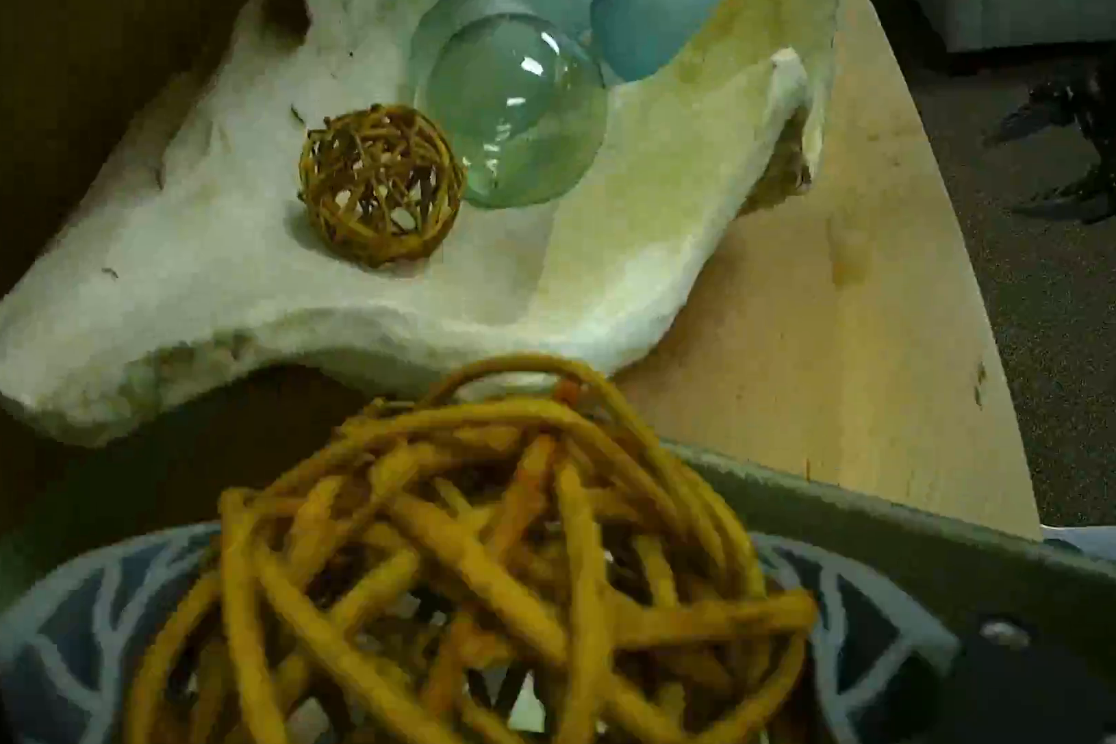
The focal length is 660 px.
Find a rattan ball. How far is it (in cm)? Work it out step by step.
Pixel: (385, 180)
Endpoints: (306, 210), (459, 162)
Size in the image = √((459 − 306)² + (210 − 162)²) = 160 px
True size ≈ 7.5 cm
Depth = focal length × true size ÷ size in the image = 660 × 7.5 ÷ 160 = 30.9 cm
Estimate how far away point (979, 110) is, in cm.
169.0
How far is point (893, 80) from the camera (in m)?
0.465
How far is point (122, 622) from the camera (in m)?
0.075
